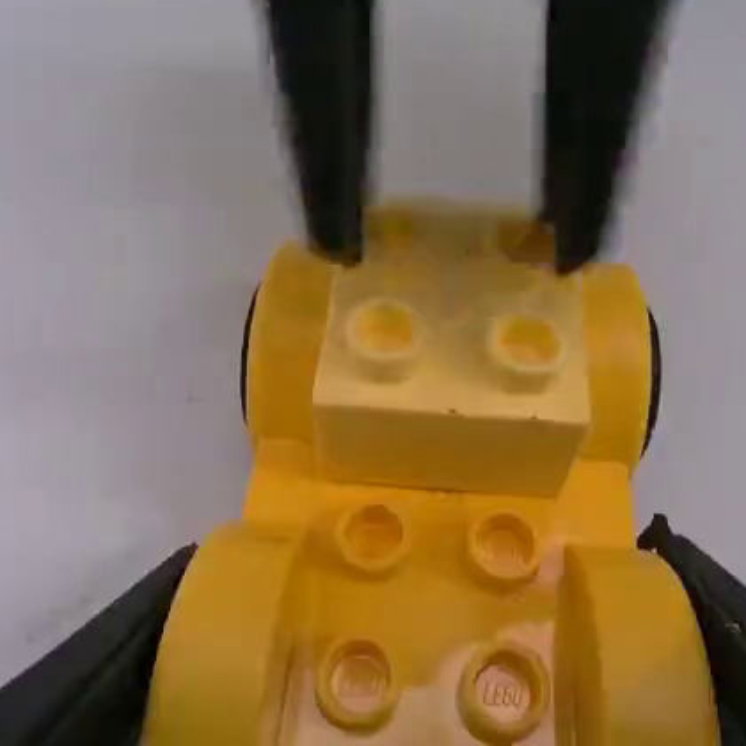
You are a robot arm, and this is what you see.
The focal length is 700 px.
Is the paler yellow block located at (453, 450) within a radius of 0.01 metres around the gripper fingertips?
no

